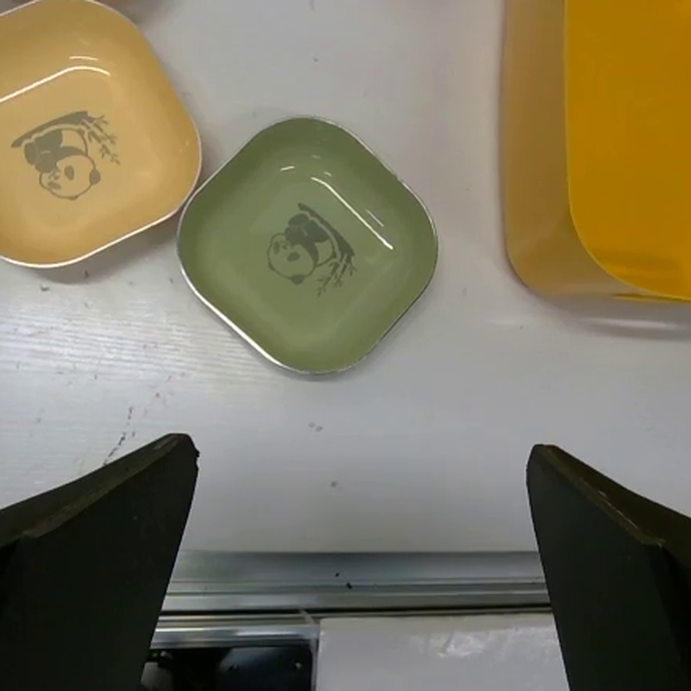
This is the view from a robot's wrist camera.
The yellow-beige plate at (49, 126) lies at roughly 379 millimetres from the camera.
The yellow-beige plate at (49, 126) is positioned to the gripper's left.
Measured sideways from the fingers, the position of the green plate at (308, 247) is 46 millimetres left.
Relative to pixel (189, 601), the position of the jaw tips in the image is higher.
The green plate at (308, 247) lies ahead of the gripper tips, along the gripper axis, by 250 millimetres.
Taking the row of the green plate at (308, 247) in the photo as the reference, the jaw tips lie below it.
